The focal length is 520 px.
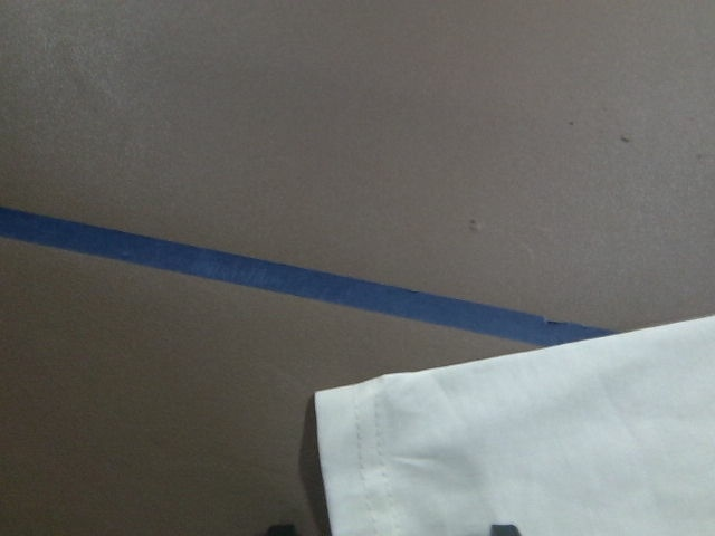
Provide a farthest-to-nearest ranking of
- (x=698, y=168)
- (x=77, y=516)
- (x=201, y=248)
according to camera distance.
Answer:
(x=698, y=168), (x=201, y=248), (x=77, y=516)

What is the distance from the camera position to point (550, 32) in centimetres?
21.1

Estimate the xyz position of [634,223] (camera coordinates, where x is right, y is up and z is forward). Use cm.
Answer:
(9.9, 1.7, 18.6)

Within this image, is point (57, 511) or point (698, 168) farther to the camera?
point (698, 168)

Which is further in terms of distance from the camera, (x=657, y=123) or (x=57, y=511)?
(x=657, y=123)

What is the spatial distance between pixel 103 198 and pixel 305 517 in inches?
4.87

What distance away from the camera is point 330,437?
0.156 metres

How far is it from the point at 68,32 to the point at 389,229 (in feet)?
0.477

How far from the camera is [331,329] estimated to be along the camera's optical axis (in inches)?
6.63

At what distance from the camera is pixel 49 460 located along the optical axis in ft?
0.498

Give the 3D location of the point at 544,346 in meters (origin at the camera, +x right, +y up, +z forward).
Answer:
(0.061, -0.025, 0.170)

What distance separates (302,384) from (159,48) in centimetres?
13.9

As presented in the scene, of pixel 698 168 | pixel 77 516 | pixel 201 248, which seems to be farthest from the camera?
pixel 698 168

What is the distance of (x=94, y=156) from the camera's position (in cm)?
18.3

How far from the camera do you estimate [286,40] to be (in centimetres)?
20.3

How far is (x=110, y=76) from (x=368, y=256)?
0.389ft

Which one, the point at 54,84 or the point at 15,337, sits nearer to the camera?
the point at 15,337

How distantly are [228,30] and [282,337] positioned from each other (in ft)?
0.406

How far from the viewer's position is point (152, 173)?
0.598ft

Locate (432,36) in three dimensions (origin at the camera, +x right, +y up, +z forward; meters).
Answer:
(0.030, 0.094, 0.208)

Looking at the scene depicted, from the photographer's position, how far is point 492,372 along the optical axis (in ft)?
0.543

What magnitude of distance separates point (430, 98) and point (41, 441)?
0.571ft

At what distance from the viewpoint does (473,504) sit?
153 millimetres
